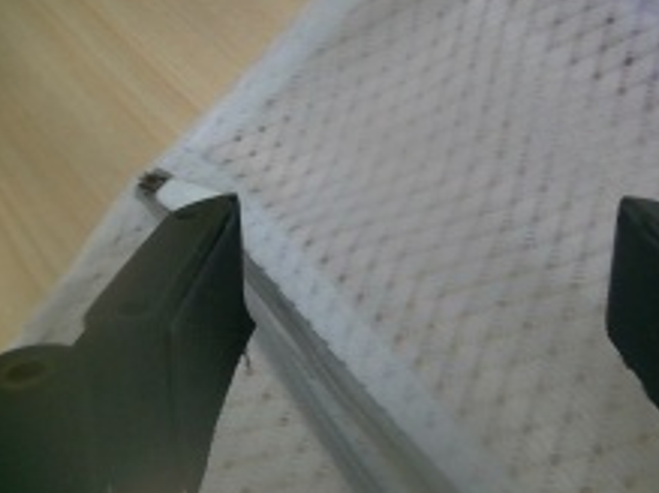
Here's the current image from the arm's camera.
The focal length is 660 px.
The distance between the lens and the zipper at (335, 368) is 0.149 m.
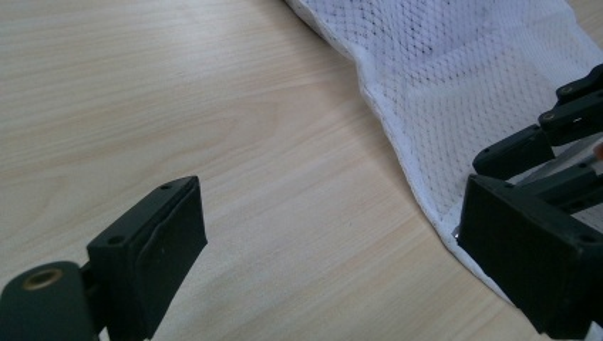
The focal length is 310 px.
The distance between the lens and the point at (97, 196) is 0.146 m.
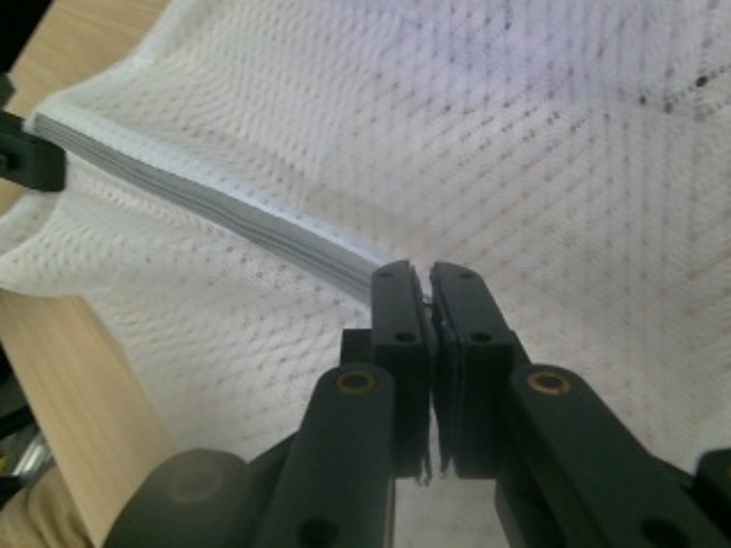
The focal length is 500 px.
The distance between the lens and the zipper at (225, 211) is 0.174 m.
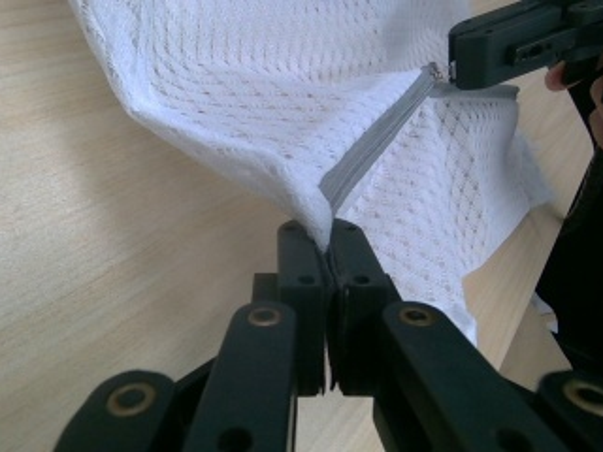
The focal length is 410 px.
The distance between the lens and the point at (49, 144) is 0.105 m.
